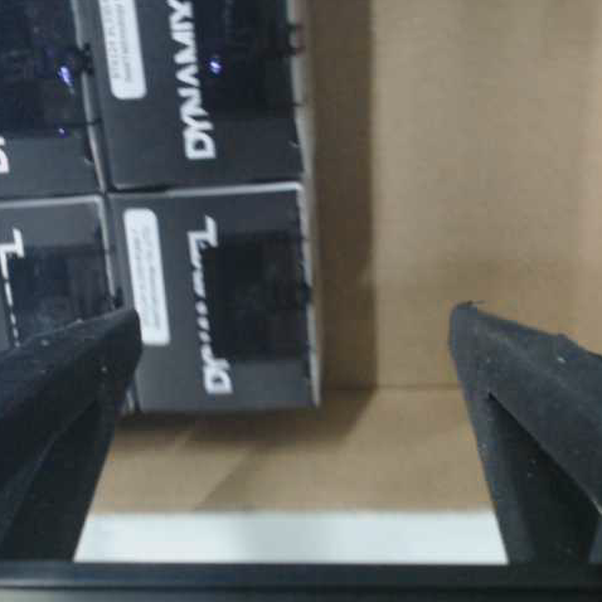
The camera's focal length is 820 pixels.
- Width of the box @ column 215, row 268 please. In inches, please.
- Roughly 1.8 inches.
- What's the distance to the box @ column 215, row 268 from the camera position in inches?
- The camera is 8.1 inches from the box @ column 215, row 268.
